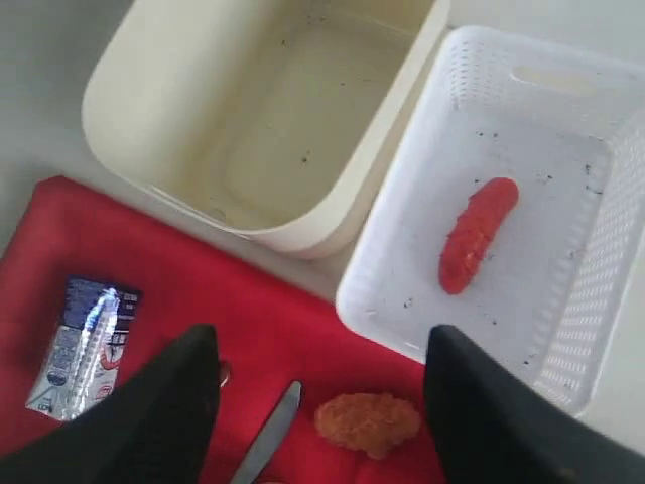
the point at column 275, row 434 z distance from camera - 37.0 cm
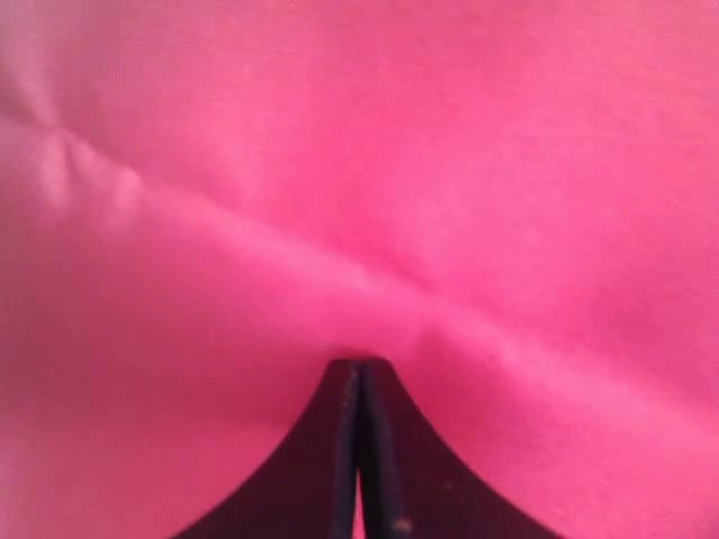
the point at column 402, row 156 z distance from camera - 10.8 cm
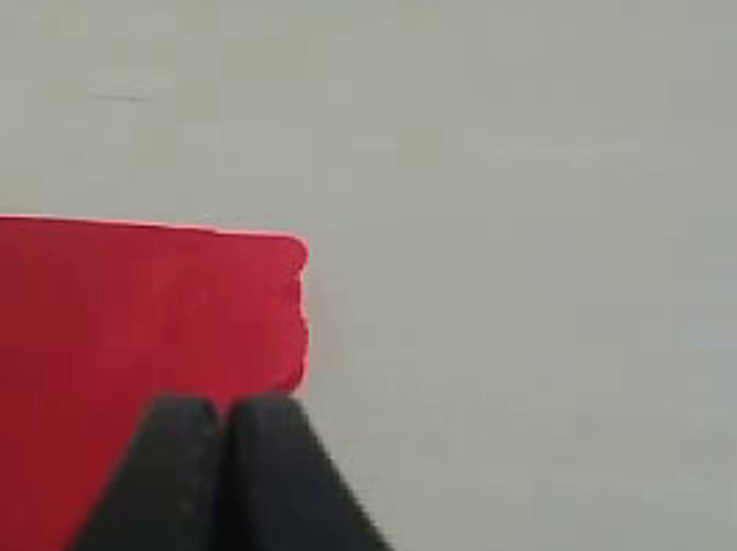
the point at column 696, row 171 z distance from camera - 55.9 cm
